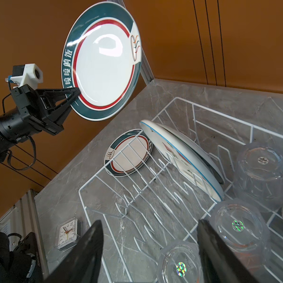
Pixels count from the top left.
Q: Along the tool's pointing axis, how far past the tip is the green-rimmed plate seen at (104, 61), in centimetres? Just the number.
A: 28.1
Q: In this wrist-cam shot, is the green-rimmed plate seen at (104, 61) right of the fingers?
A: no
